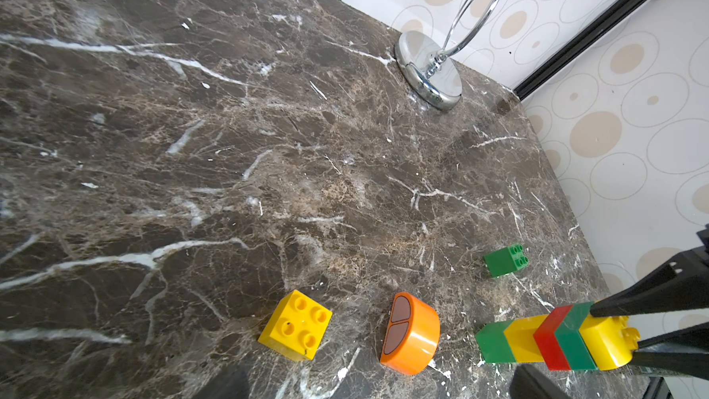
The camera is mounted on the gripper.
Measured against the claw, the small green brick near x=490, y=338 lies right.
The yellow square brick near x=295, y=330 is positioned to the gripper's left.
Looking down the gripper's axis, the fingertips are behind the small green brick near x=490, y=338 by 15.2 cm.
The gripper's remaining advance to be level with the yellow square brick near x=295, y=330 is 6.3 cm.
